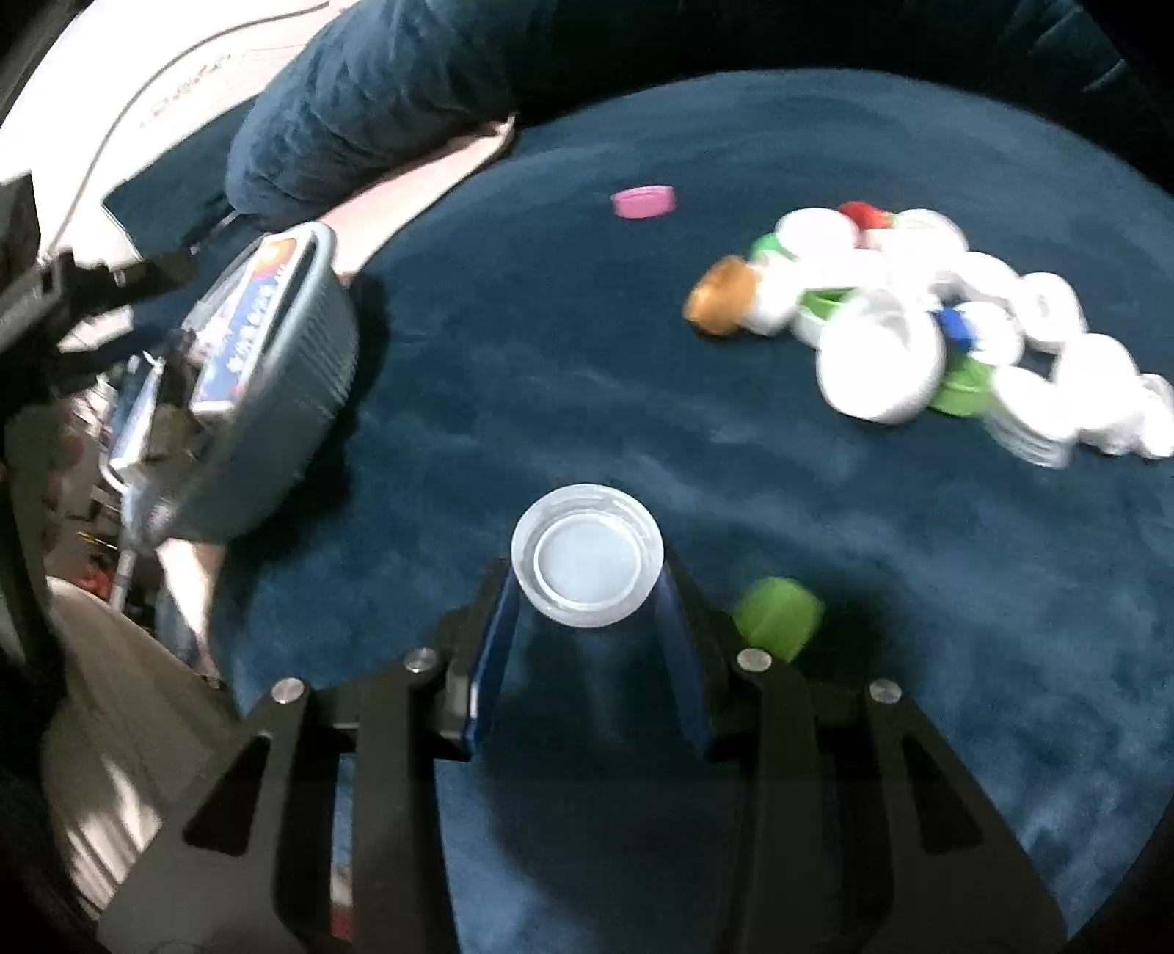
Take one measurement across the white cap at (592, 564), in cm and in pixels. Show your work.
Physical span ~ 3.9 cm
Edges: (557, 489), (619, 620)
Apparent span = sqrt((619 - 557)**2 + (620 - 489)**2) = 145 px
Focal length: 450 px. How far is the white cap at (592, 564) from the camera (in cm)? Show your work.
Depth = focal length * physical span / apparent span = 450 * 3.9 / 145 = 12.1 cm
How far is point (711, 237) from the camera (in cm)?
19.3
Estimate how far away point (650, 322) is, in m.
0.178
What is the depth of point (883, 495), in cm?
11.3
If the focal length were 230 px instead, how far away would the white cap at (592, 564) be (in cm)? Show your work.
Depth = focal length * physical span / apparent span = 230 * 3.9 / 145 = 6.2 cm
